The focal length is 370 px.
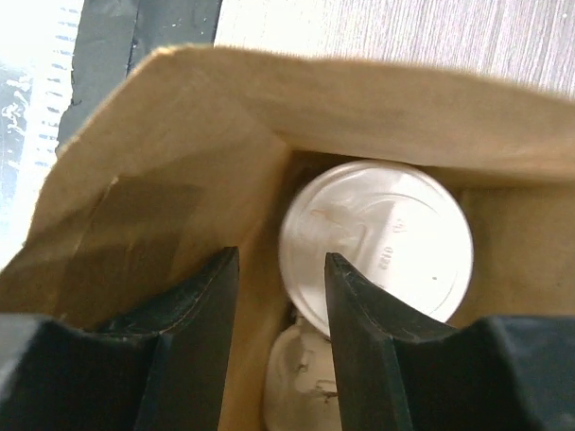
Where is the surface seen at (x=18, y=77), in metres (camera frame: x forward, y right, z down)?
(0.284, -0.209, -0.108)

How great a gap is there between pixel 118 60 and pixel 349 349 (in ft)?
0.951

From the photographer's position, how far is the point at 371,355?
0.071m

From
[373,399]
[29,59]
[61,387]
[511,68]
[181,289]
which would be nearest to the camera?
[61,387]

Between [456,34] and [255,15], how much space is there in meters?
0.169

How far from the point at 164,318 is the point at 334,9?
0.984ft

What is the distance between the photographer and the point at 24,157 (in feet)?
0.946

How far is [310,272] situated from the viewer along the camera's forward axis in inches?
6.50

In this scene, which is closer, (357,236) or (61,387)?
(61,387)

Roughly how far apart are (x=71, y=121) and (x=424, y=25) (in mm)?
298

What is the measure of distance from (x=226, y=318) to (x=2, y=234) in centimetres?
26.7

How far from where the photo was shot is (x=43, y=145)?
28.9 centimetres

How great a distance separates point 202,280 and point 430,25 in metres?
0.306

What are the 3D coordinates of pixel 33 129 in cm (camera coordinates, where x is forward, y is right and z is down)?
(28.7, -19.9, -6.8)

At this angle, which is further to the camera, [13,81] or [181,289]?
[13,81]

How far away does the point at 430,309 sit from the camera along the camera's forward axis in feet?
0.519

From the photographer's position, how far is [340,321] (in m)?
0.108

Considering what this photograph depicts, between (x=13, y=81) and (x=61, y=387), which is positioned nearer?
(x=61, y=387)

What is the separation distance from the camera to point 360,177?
160 millimetres

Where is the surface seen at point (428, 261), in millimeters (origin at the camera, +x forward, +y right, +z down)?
(159, 61, 20)

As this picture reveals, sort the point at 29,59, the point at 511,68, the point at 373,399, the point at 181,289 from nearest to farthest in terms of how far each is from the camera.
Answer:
the point at 373,399 → the point at 181,289 → the point at 29,59 → the point at 511,68

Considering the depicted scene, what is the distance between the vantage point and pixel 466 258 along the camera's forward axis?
0.157 meters

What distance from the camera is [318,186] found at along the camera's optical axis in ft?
0.532
